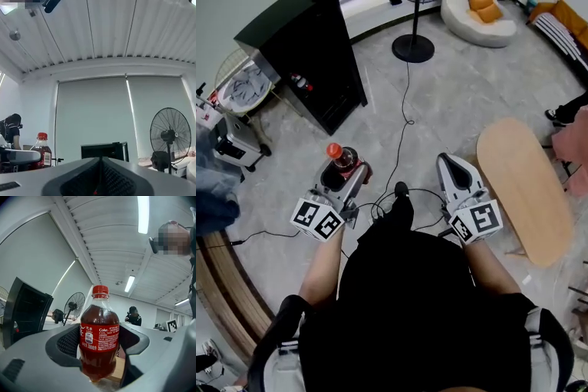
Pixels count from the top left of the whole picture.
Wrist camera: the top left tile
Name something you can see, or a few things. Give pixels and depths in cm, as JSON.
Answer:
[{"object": "round caged fan", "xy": [170, 133], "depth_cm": 100.0}]

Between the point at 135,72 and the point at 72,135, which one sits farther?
the point at 135,72

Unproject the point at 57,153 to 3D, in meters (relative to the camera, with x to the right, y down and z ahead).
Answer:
(-0.898, 1.184, 1.688)

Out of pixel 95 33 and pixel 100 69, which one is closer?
pixel 95 33

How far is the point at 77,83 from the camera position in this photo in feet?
7.876

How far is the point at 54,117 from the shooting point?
203.8 cm

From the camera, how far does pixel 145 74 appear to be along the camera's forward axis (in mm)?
2259

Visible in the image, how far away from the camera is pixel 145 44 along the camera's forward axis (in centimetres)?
186.2

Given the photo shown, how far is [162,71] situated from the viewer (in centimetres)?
219.6

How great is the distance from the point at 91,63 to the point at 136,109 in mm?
1536

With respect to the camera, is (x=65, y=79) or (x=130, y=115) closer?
(x=130, y=115)

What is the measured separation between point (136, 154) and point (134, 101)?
1.170 metres

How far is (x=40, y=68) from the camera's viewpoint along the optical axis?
2428mm

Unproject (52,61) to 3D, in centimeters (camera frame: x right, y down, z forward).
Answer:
(-117.5, -98.5, 225.3)

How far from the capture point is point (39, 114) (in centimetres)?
194.2

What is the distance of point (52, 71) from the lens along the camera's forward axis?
232.6 centimetres

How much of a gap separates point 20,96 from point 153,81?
12.202 feet

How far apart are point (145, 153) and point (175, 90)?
1.872m
